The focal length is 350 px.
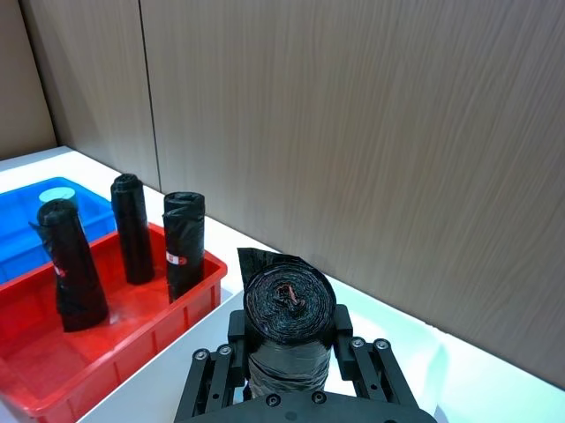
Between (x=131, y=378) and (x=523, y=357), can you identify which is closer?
(x=131, y=378)

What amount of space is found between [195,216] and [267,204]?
0.193 meters

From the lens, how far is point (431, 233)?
42.8cm

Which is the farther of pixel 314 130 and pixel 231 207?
pixel 231 207

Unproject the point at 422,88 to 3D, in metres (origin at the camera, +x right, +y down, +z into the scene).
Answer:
(0.152, -0.133, 0.371)

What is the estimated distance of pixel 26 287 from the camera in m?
0.402

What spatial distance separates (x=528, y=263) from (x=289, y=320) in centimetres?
35.5

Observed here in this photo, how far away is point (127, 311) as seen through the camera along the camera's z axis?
1.492 ft

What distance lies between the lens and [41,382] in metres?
0.365

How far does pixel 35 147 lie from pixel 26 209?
0.379 m

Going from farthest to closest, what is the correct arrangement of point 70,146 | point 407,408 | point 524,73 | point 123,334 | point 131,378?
point 70,146
point 123,334
point 524,73
point 131,378
point 407,408

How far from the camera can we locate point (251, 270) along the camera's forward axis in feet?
0.515

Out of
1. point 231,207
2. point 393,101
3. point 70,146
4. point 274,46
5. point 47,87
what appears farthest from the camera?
point 70,146

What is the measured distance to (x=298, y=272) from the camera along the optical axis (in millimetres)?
153

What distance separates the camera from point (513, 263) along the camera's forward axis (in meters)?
0.384

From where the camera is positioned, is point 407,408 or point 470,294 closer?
point 407,408

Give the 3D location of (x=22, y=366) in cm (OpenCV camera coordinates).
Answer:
(-28.3, 16.9, 37.7)

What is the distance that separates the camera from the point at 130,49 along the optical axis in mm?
618

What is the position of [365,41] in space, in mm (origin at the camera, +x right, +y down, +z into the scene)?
(94, -191, 387)

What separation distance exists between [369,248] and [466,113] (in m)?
0.215

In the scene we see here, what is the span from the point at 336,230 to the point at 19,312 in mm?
413

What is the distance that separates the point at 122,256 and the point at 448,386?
1.470 feet

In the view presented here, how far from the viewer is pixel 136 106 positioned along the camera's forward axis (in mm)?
669
